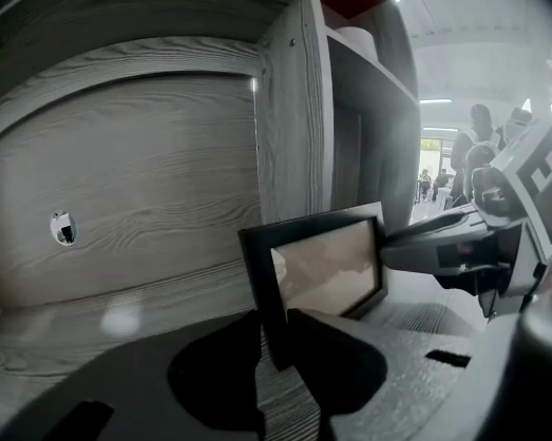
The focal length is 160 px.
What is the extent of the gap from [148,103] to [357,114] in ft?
1.241

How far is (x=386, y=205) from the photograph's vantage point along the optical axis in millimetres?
304

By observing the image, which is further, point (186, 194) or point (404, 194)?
point (404, 194)

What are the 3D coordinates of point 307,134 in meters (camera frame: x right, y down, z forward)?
(0.028, -0.076, 0.131)

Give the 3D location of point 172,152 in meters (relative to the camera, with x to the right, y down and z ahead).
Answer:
(-0.128, -0.088, 0.173)

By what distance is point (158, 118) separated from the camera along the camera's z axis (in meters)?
0.152

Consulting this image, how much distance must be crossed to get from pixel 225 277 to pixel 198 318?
7.2cm

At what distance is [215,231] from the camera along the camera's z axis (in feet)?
0.737

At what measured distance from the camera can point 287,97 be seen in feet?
0.466

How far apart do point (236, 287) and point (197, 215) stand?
0.365ft

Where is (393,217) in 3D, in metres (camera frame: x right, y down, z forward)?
(0.246, -0.009, 0.295)

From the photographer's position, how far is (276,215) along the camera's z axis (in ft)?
0.692

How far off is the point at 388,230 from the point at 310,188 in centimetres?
27.4

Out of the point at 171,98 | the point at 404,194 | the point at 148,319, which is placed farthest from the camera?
the point at 404,194

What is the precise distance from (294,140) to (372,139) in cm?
26.3

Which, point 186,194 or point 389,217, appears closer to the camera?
point 186,194

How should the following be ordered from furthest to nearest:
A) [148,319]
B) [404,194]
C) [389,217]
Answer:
[389,217] → [404,194] → [148,319]

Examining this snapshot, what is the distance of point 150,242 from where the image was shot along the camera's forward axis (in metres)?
0.181

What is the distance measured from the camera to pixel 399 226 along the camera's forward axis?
0.285 m

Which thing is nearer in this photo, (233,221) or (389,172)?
(233,221)

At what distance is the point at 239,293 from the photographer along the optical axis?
180mm

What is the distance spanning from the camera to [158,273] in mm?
193

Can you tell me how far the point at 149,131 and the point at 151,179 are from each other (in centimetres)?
6.1
